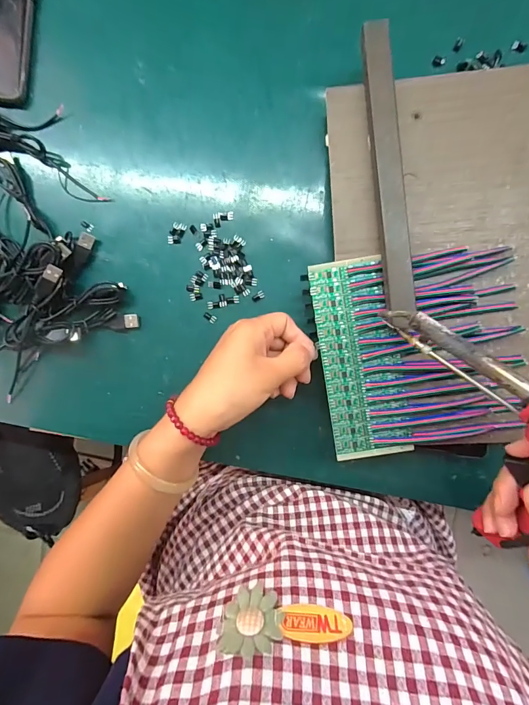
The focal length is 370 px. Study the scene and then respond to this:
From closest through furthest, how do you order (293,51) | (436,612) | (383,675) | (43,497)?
(383,675) → (436,612) → (293,51) → (43,497)

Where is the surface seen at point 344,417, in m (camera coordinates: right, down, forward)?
(0.068, 0.055, 0.317)

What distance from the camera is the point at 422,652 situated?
0.667 feet

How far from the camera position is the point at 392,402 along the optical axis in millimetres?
315

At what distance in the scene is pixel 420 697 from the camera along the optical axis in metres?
0.190

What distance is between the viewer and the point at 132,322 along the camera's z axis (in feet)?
1.162

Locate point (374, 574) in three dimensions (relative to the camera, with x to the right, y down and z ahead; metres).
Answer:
(0.074, 0.149, 0.251)

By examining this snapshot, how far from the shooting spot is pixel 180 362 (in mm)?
357

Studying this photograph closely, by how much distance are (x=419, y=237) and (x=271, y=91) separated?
7.47 inches

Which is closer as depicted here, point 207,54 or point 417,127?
point 417,127

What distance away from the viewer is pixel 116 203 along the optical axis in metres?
0.356

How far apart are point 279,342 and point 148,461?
0.465 feet

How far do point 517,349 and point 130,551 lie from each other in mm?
355

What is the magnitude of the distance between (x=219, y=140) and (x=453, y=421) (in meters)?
0.327

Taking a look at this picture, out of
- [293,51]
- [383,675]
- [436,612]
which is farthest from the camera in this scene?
[293,51]

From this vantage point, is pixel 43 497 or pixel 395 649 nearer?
pixel 395 649

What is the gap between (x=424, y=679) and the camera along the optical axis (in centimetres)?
19.4

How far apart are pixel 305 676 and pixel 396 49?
0.463m

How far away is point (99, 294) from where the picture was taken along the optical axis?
13.65 inches

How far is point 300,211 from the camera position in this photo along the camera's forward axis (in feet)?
1.130

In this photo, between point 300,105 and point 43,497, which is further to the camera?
point 43,497

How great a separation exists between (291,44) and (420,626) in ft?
1.495

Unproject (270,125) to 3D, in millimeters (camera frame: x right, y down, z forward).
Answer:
(5, -208, 342)
